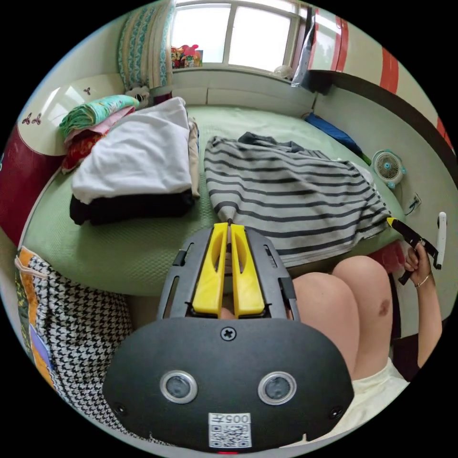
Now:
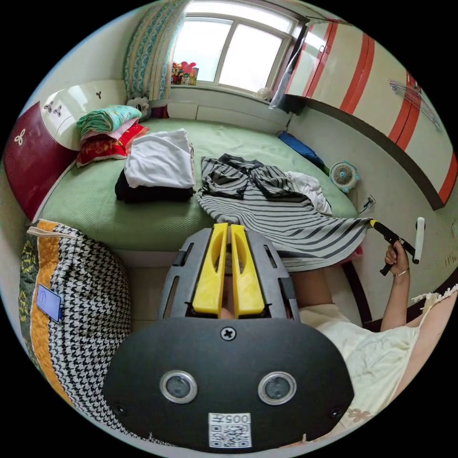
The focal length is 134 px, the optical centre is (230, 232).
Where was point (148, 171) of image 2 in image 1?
[107, 169]
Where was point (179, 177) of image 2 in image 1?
[162, 172]
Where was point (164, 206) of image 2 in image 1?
[143, 229]
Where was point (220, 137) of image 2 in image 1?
[237, 118]
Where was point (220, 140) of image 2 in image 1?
[238, 120]
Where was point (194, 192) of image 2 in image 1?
[197, 197]
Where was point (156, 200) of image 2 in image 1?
[132, 218]
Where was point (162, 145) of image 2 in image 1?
[142, 123]
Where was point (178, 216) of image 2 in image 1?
[167, 250]
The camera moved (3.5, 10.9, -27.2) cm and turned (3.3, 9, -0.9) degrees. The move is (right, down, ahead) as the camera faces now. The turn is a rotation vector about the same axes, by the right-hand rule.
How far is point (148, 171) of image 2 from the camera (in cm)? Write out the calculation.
In image 1: (107, 169)
Lens distortion: too large to triangulate
Depth ~ 42.1 cm
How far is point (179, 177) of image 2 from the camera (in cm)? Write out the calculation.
In image 1: (162, 172)
Lens distortion: too large to triangulate
Depth ~ 49.2 cm
